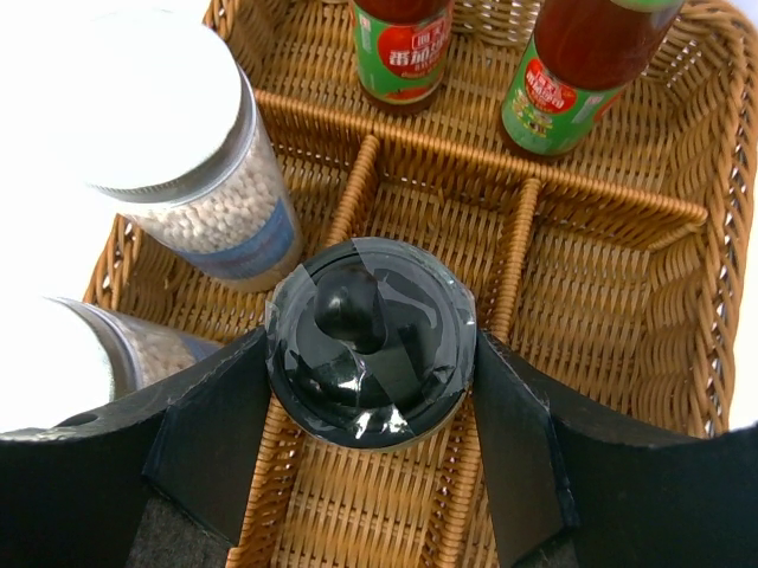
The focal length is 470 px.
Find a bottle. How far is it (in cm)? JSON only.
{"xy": [590, 46], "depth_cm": 18.7}
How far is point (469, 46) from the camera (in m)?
0.30
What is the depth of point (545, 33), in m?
0.20
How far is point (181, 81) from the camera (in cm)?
12.7
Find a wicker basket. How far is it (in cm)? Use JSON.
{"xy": [601, 257], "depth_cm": 27.5}
